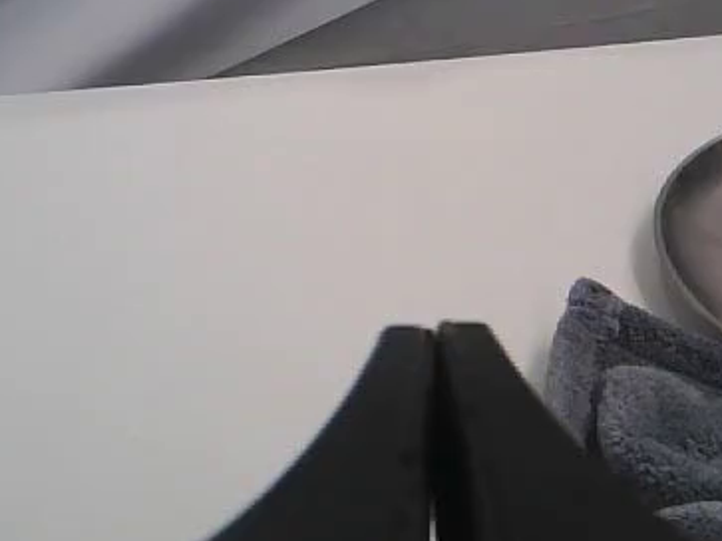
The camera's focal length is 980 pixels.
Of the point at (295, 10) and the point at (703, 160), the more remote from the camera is the point at (295, 10).
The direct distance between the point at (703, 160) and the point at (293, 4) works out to 60 centimeters.
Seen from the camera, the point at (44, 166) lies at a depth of 63 centimeters.
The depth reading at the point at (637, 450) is 32 centimeters.
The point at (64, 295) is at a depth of 51 centimeters.
